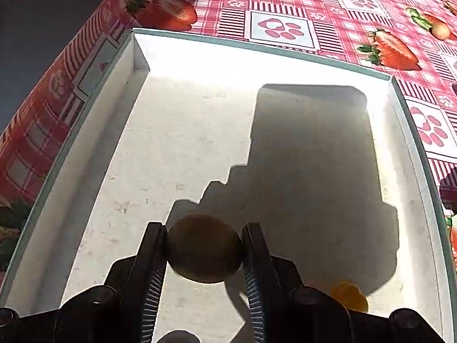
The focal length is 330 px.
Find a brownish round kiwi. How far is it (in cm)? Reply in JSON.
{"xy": [205, 251], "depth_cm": 10.8}
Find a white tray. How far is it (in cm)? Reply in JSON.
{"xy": [304, 146], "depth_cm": 21.4}
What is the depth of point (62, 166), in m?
0.157
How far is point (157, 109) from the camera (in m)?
0.228
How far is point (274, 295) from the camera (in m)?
0.080
